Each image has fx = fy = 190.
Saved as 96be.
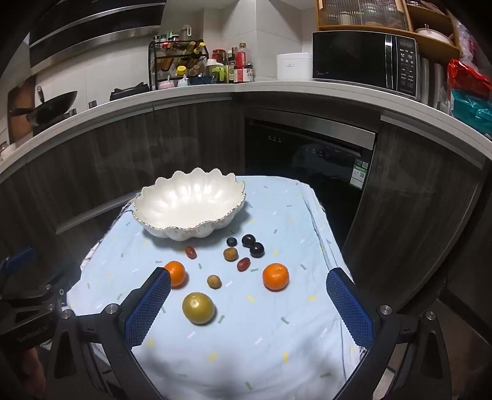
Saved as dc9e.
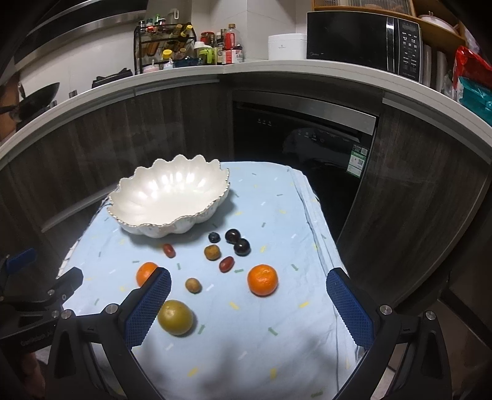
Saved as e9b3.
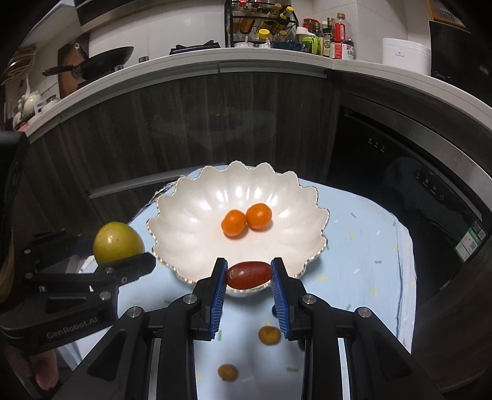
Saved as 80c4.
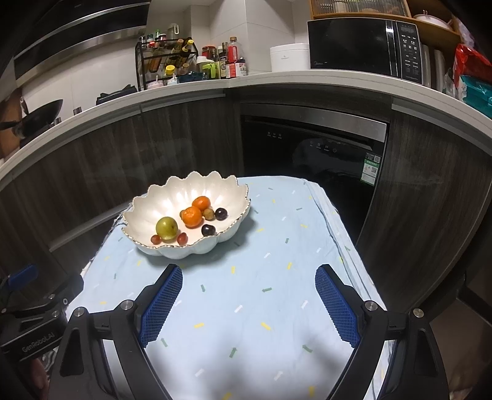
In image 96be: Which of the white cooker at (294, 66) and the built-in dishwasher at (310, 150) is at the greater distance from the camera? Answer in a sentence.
The white cooker lies farther out.
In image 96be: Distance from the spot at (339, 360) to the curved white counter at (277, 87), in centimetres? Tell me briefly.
Around 72.6 cm.
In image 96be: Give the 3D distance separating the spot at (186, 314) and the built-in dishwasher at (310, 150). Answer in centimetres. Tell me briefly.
Looks like 58.0 cm.
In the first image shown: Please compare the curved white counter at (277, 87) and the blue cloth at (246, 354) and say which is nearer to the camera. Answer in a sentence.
The blue cloth is nearer the lens.
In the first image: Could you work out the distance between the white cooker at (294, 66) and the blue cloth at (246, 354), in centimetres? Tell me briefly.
103.5 cm
